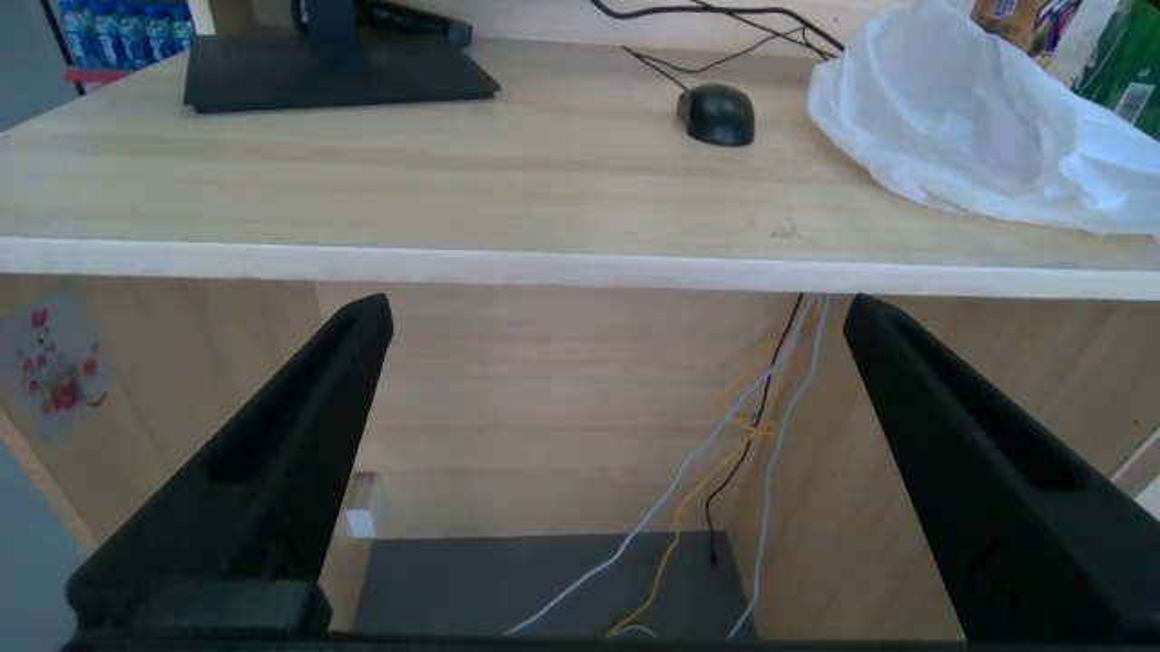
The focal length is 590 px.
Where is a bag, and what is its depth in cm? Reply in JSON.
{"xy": [972, 134], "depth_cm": 34.3}
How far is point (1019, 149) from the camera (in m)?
0.321
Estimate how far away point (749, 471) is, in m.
1.099
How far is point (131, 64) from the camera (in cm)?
147.8
